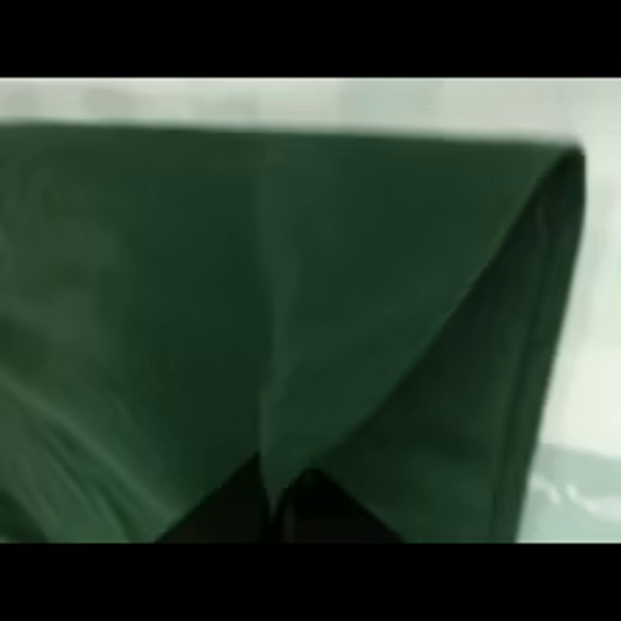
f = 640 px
### Is the surface at [378, 115] or is the surface at [81, 120] the farther one from the camera?
The surface at [81, 120].

### Is the surface at [339, 112] or is the surface at [572, 253] the farther one from the camera?
The surface at [339, 112].

### How far is it from the surface at [378, 115] over to the surface at [575, 306]?
10.2 centimeters.

### Give the depth of the surface at [586, 469] relative to the camera.
24.2 centimeters.

### Say the depth of the surface at [575, 306].
22.7 centimeters.

### Estimate the distance between the camera and the surface at [619, 442].
23.2 centimeters.

